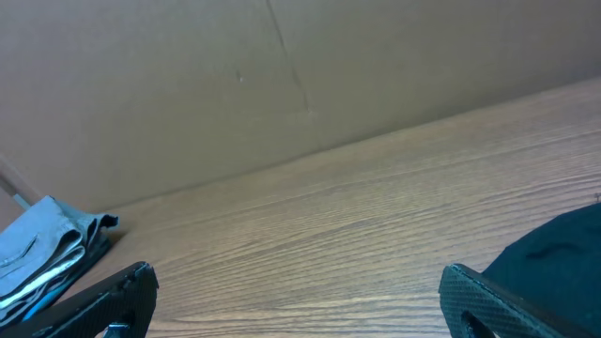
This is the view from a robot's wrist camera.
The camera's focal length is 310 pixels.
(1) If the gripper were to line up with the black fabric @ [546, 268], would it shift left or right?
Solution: right
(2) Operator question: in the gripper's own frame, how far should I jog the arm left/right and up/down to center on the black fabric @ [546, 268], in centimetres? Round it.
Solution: right: 20 centimetres / down: 11 centimetres
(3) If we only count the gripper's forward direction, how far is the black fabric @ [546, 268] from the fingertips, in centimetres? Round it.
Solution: 12 centimetres
